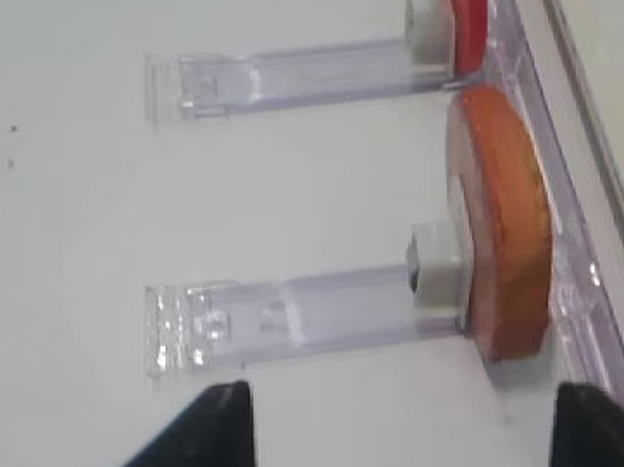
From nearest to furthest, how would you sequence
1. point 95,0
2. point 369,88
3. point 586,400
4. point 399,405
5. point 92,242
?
point 586,400 → point 399,405 → point 92,242 → point 369,88 → point 95,0

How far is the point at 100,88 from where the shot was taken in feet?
1.366

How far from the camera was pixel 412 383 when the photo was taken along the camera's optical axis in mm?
328

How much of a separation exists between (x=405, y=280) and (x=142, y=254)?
0.112 metres

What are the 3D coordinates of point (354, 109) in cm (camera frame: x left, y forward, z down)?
(-2.0, 40.0, -5.9)

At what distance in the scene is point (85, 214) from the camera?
14.95 inches

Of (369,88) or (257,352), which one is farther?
(369,88)

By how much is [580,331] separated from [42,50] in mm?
290

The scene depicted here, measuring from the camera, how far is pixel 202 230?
1.217ft

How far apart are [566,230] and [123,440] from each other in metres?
0.197

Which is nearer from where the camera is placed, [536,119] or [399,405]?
[399,405]

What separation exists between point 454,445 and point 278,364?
0.247ft

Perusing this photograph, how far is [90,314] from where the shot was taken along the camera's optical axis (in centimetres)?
35.4

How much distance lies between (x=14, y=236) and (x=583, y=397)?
315mm

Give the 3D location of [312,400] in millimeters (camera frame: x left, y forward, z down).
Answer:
(-1, 328, 64)

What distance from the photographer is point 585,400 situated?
105mm

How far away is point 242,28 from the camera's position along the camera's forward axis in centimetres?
43.2

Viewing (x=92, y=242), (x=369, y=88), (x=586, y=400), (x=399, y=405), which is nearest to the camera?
(x=586, y=400)

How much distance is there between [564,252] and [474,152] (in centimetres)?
9.9

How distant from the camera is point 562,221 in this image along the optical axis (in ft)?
1.174

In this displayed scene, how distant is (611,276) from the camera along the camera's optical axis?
0.344 meters

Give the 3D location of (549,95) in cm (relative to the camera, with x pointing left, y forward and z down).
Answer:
(-11.3, 39.5, -6.6)

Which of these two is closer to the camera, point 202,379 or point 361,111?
point 202,379
